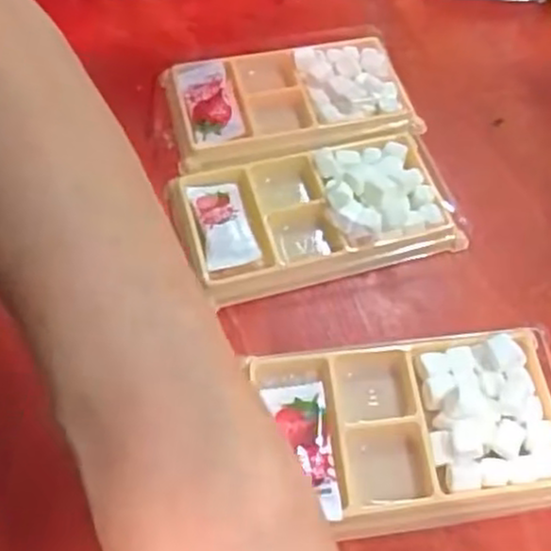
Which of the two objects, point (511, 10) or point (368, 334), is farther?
point (511, 10)

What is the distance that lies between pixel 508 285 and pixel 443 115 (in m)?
0.114

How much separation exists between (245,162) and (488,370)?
16.2 cm

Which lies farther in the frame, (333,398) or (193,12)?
(193,12)

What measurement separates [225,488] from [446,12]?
1.237 ft

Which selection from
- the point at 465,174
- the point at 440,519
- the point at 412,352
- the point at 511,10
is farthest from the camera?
the point at 511,10

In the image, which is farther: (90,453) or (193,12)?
(193,12)

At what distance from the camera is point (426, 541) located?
28.7 centimetres

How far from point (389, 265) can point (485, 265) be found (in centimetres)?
4.9

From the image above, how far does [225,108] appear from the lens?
0.396 m

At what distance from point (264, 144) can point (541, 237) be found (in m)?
0.153

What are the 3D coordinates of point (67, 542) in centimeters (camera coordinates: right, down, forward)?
(-7.5, 9.8, 29.1)

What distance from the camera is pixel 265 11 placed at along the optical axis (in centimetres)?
45.6

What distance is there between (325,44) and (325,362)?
0.663 ft

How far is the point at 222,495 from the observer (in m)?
0.180

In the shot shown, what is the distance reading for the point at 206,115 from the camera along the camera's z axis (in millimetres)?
397

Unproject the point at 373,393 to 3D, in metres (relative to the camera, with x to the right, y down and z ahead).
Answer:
(0.043, 0.051, 0.318)

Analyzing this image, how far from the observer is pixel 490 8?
1.503 ft

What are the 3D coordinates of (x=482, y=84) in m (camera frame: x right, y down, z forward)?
(0.126, -0.116, 0.420)

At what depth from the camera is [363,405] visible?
316mm

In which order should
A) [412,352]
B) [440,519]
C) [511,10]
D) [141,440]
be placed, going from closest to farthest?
[141,440], [440,519], [412,352], [511,10]

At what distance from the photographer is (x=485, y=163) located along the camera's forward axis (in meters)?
0.385

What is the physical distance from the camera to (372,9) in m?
0.457
